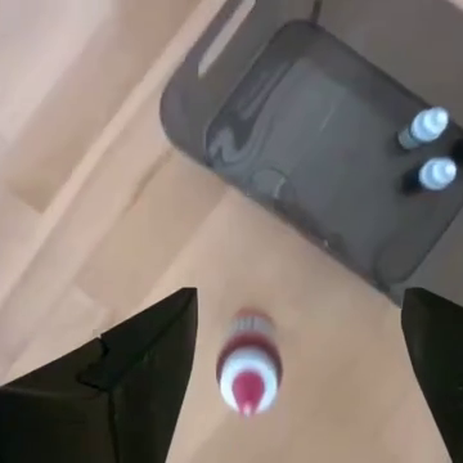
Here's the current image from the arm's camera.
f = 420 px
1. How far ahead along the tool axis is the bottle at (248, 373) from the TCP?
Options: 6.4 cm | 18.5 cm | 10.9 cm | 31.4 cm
6.4 cm
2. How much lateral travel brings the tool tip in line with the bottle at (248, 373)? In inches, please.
Left by 0.4 in.
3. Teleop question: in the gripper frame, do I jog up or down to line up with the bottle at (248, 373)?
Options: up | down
down
